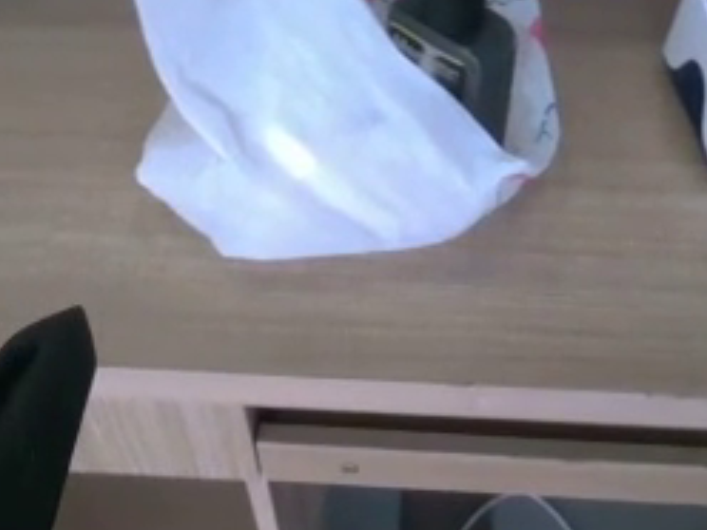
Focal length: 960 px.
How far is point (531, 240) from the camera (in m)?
0.50
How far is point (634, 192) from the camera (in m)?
0.52
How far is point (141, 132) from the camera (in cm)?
54.8
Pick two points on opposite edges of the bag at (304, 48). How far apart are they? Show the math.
Actual size ~ 20.9 cm
Edge pixels: (148, 53), (539, 41)
Size in the image = sqrt((539 - 148)**2 + (53 - 41)**2) = 391 px
